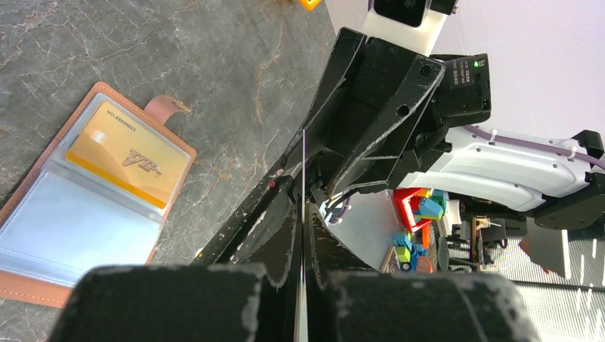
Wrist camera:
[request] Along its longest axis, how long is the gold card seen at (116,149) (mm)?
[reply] 85
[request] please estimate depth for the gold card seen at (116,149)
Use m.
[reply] 0.243
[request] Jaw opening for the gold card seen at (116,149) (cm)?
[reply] 5.4
